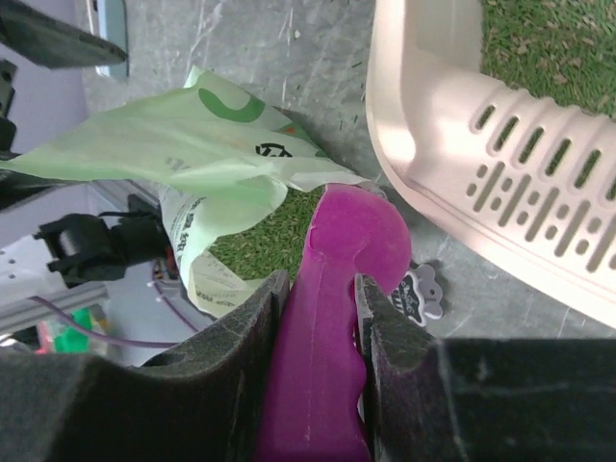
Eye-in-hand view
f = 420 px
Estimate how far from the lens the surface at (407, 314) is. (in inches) 13 inches
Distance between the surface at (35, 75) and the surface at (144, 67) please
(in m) 0.25 meters
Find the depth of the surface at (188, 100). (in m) 0.31 meters
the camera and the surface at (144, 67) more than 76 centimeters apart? No
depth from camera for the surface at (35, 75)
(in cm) 70 centimeters
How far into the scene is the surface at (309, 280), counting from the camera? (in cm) 13 centimeters
